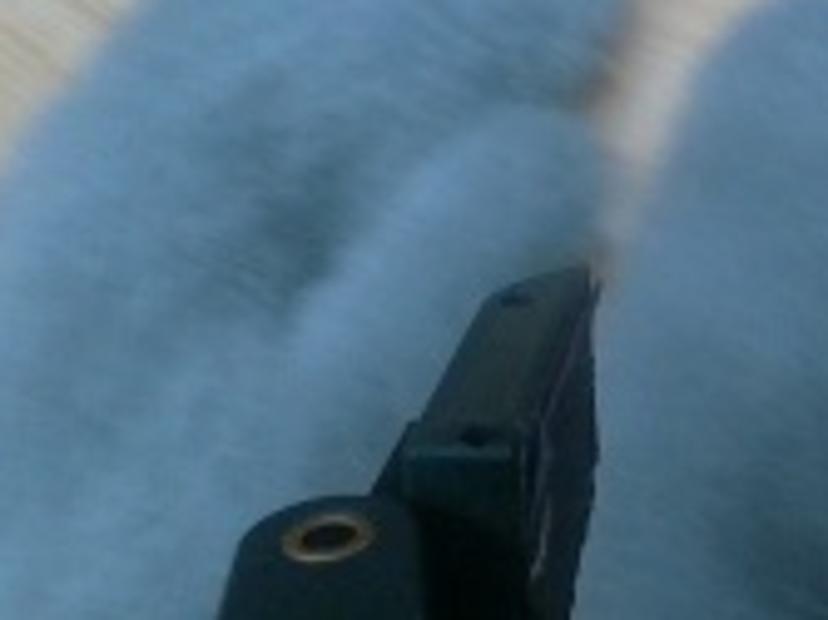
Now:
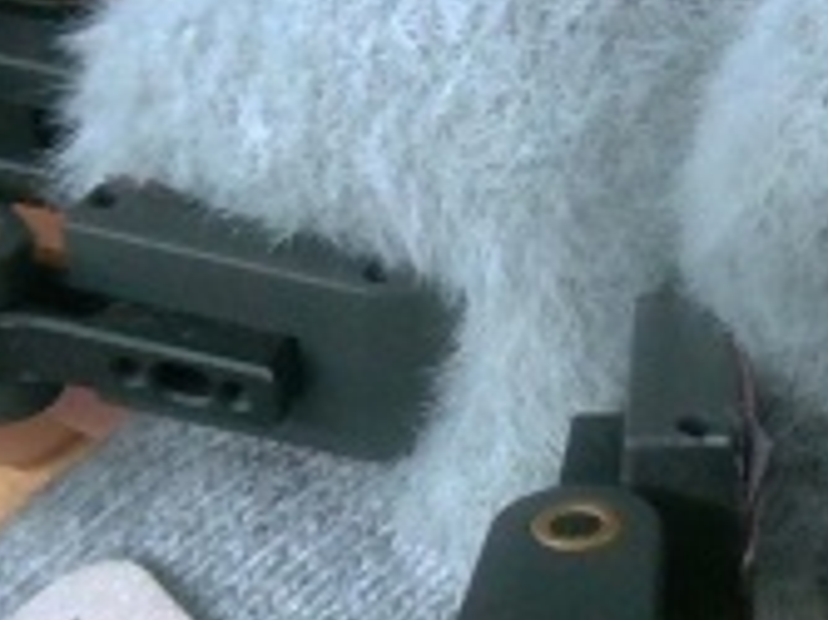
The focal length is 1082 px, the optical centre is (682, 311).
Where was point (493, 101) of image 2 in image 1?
moved
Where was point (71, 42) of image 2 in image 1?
moved
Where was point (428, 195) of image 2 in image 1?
moved
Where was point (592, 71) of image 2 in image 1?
moved
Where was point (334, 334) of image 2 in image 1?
out of view
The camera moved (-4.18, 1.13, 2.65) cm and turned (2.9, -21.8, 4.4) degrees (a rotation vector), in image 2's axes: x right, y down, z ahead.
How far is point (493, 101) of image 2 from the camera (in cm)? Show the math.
Match in image 1: it moved, so can't triangulate
Depth by eye ≈ 10.9 cm
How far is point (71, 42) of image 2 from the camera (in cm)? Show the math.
Match in image 1: it moved, so can't triangulate
Depth by eye ≈ 12.7 cm
